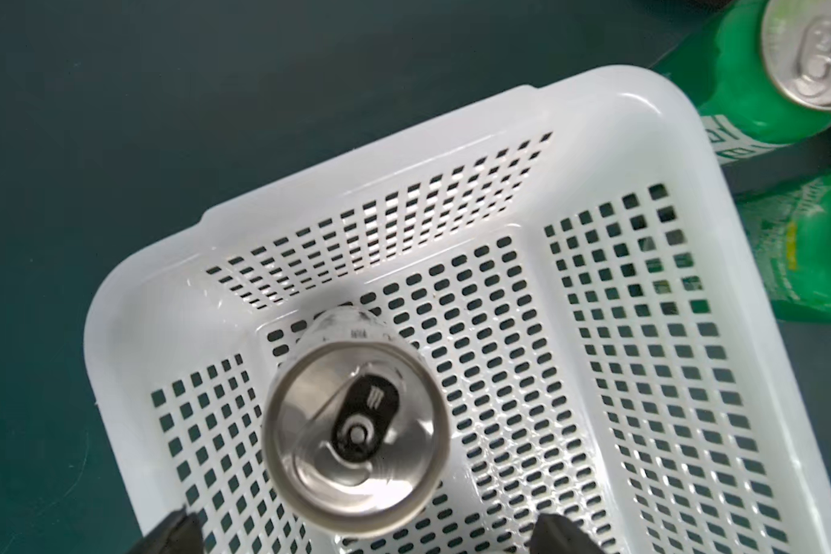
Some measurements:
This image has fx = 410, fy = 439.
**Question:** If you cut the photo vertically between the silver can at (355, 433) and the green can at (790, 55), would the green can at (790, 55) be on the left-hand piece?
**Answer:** no

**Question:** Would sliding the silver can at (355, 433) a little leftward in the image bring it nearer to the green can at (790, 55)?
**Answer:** no

